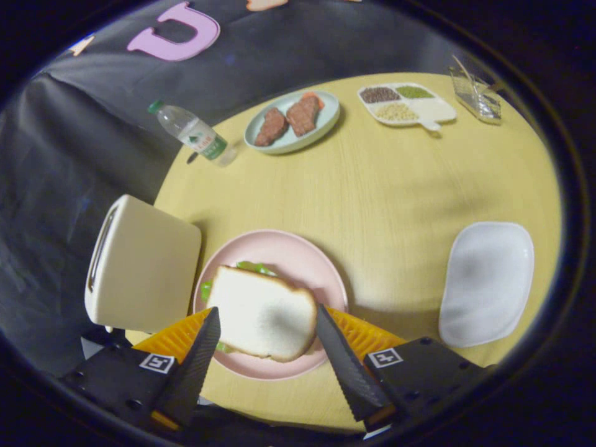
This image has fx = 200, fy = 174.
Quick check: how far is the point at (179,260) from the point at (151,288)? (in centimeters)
Roughly 7.2 cm in a straight line.
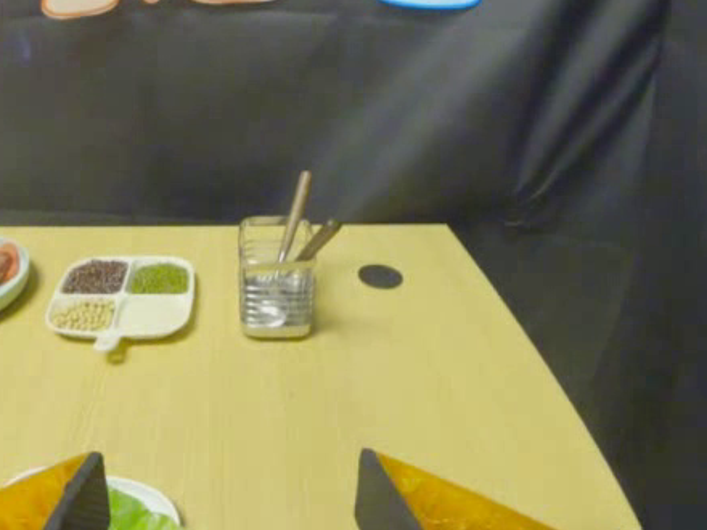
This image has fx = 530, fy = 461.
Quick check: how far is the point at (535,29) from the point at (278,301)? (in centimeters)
Roughly 58.4 cm in a straight line.
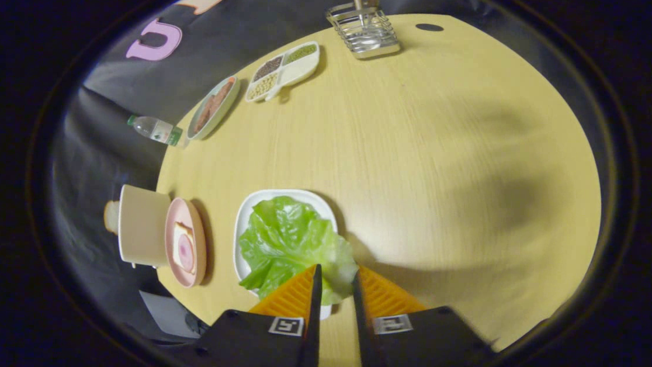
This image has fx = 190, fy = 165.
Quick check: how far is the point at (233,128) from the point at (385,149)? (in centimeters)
Roughly 29.5 cm in a straight line.
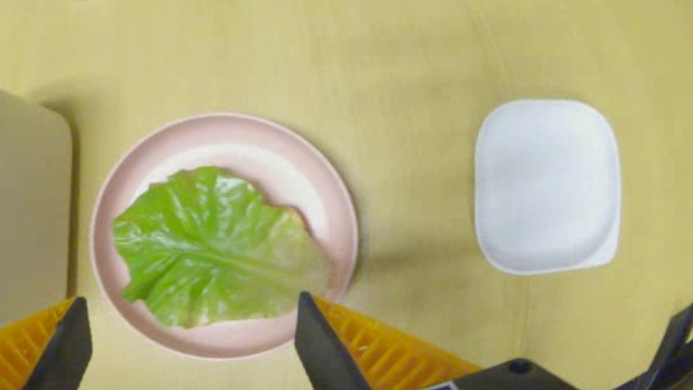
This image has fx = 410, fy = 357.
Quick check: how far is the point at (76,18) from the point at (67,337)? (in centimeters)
Roughly 43.6 cm in a straight line.
